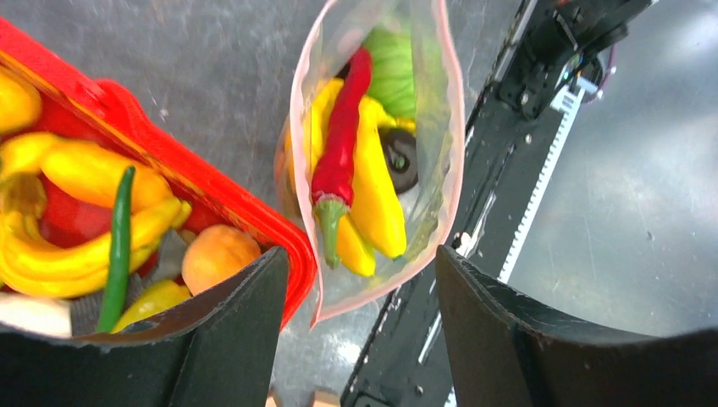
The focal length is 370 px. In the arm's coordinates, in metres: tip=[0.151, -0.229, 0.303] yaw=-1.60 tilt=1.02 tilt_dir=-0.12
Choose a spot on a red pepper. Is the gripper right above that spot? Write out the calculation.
Red pepper: pixel (333, 192)
Going straight down, the gripper lands at: (338, 251)
Gap right in the image ≈ -0.008 m
Gap up in the image ≈ 0.033 m
Image right, in the arm's axes = (cos(yaw), sin(yaw)) = (cos(-1.60), sin(-1.60)) = (-0.029, -1.000)
Image up, in the arm's axes = (-sin(yaw), cos(yaw)) = (1.000, -0.029)
Move = gap right × image right + gap up × image up = -0.008 × (-0.029, -1.000) + 0.033 × (1.000, -0.029) = (0.033, 0.007) m
Goal = tip + move = (0.151, -0.229) + (0.033, 0.007) = (0.184, -0.222) m
Length of the move = √(0.033² + 0.007²) = 0.034 m
Lined up (within 0.02 m)? 0.034 ≥ 0.02, so no
